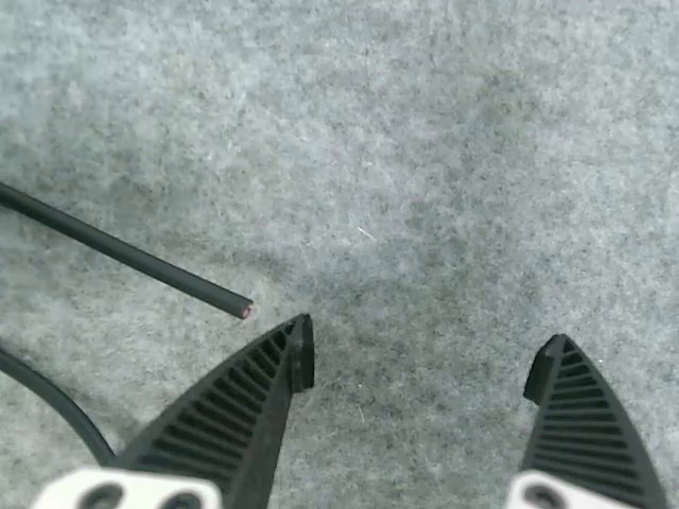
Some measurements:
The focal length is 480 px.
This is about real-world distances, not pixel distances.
### Straight-line distance, pixel (584, 224) to pixel (138, 155)?
It's about 15cm.

### For this image, determine the depth of pixel (236, 415).
Pixel (236, 415) sits about 9cm away.

### What's the depth to pixel (347, 107)?
It's roughly 16cm from the lens.

### Give me the direct distance from pixel (50, 62) to pixel (65, 220).
It's about 5cm.

### Tell me how far into the scene pixel (138, 155) sits, measured from the camera.
Pixel (138, 155) sits about 15cm away.

### What's the z-distance of pixel (65, 220) from the camera?
I'd say 14cm.

### What distance is pixel (66, 381) from the camera at?
Approximately 14cm.

